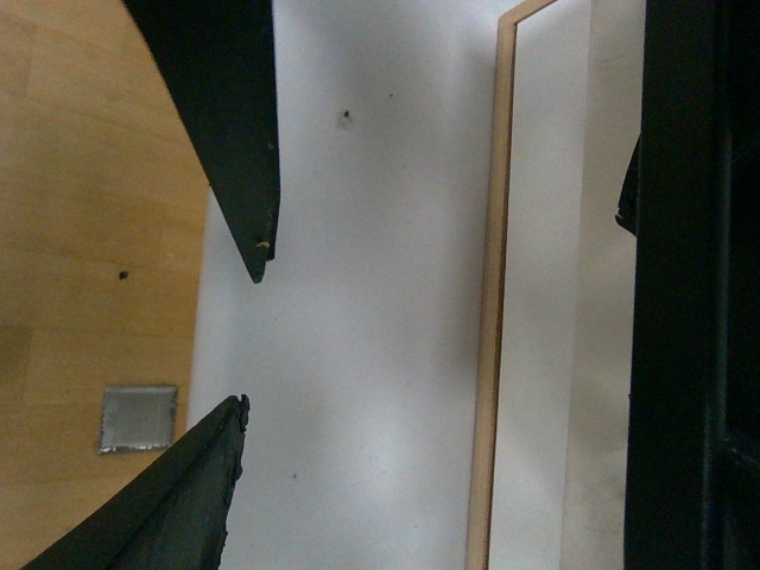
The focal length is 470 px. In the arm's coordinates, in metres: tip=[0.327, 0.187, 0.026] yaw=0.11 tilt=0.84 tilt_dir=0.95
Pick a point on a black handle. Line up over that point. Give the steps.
Black handle: pixel (689, 358)
Going straight down, the gripper lands at: (217, 355)
Gap right in the image ≈ 0.021 m
Gap up in the image ≈ 0.010 m
Image right, in the arm's axes = (cos(yaw), sin(yaw)) = (cos(0.11), sin(0.11)) = (0.994, 0.110)
Image up, in the arm's axes = (-sin(yaw), cos(yaw)) = (-0.110, 0.994)
Move = gap right × image right + gap up × image up = 0.021 × (0.994, 0.110) + 0.010 × (-0.110, 0.994) = (0.020, 0.012) m
Goal = tip + move = (0.327, 0.187) + (0.020, 0.012) = (0.347, 0.199) m
Length of the move = √(0.020² + 0.012²) = 0.023 m
Already lined up (within 0.02 m)? 0.023 ≥ 0.02, so no
